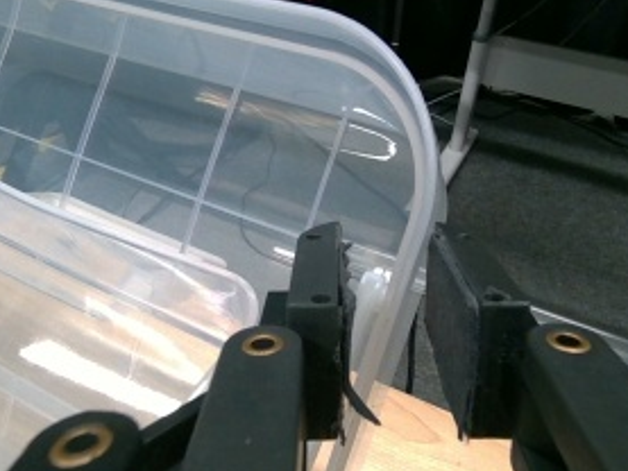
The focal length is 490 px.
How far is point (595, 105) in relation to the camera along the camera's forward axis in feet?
4.23

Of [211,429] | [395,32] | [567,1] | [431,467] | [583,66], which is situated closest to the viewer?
[211,429]

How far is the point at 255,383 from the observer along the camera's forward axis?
0.209ft

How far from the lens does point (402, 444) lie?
274 mm

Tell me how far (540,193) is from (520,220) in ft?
0.49

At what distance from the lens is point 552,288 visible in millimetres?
1170

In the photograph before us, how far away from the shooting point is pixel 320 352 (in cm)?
7.9

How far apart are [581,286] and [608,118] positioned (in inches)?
31.14

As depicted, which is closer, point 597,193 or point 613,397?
point 613,397

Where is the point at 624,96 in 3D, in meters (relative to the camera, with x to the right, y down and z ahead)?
(0.815, -0.366, 1.232)

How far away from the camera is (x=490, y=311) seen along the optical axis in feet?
0.24

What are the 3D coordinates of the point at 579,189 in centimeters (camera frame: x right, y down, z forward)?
(79.8, -14.0, 142.7)

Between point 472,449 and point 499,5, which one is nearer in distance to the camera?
point 472,449

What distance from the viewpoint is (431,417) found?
285 mm

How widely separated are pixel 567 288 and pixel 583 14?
2.726ft

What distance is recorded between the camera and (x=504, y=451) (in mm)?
269

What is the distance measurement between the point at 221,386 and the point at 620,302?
1314 millimetres

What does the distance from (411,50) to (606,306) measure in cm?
113.3

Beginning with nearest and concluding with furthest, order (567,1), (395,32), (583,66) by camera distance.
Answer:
(583,66)
(567,1)
(395,32)

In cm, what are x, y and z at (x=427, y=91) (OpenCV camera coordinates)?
(42.5, -53.7, 180.5)

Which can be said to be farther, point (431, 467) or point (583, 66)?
point (583, 66)

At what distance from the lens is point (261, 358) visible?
6.8 cm

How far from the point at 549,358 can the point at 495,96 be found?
1.91 metres
